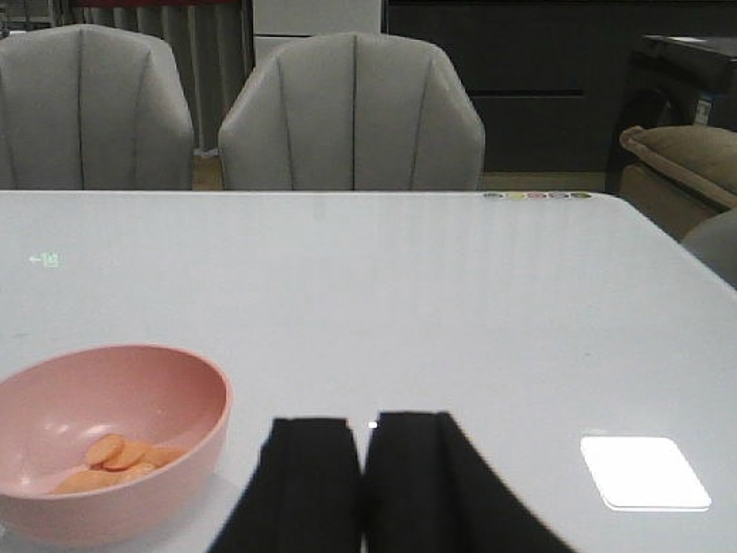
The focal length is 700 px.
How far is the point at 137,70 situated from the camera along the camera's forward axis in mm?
1290

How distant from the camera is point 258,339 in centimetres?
55.0

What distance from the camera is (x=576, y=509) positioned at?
0.385 m

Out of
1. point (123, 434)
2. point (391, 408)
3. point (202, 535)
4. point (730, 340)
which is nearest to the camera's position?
point (202, 535)

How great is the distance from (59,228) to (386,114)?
67.9cm

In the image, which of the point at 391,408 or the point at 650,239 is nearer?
the point at 391,408

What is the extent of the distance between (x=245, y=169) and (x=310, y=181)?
0.138 m

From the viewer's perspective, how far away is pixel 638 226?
812mm

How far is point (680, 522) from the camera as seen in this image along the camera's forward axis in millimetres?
379

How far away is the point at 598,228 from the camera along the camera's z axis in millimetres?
804

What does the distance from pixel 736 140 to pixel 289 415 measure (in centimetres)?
128.4

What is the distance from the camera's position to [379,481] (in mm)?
96

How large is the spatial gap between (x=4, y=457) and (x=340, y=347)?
248 millimetres

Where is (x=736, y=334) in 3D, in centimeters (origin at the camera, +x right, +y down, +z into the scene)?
(29.5, 4.7, 57.7)

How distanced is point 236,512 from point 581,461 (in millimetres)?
375

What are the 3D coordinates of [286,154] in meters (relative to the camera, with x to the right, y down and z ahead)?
(-0.151, -0.225, 1.283)

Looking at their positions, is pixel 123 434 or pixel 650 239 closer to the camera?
pixel 123 434

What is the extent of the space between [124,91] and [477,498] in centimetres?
134.8

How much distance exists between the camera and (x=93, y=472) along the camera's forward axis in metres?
0.387

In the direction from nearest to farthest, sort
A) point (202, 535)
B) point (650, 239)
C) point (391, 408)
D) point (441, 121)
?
point (202, 535)
point (391, 408)
point (650, 239)
point (441, 121)

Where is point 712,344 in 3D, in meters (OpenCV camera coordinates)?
(0.268, 0.053, 0.561)

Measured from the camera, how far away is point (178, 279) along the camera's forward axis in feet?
2.145

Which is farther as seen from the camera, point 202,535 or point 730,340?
point 730,340
